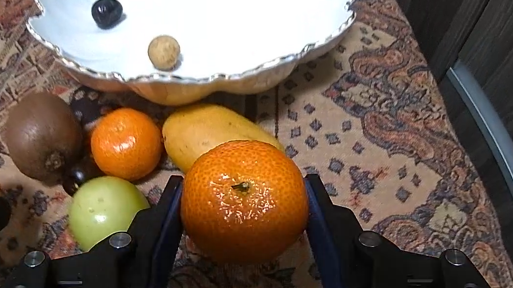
If someone denied that the mandarin at (245, 209) is nearer the camera than the small tan round fruit at (164, 50), would they be right or wrong? wrong
In this frame rotated by 180 degrees, is the small tan round fruit at (164, 50) to the left or right of the mandarin at (245, 209)? right
A gripper starting at the camera moves straight at a fixed speed. Which of the mandarin at (245, 209) or the small tan round fruit at (164, 50) takes more time to reach? the small tan round fruit
If your eyes travel down the frame, which of the small dark round fruit at (106, 10) or the mandarin at (245, 209) is the final one they meet? the mandarin
A lid slides in horizontally and hides the mandarin at (245, 209) only after hiding the small dark round fruit at (106, 10). From which side of the image does it enter: right or left? left
To blur out the small dark round fruit at (106, 10) for privacy, which half of the image should I blur, right or left? left
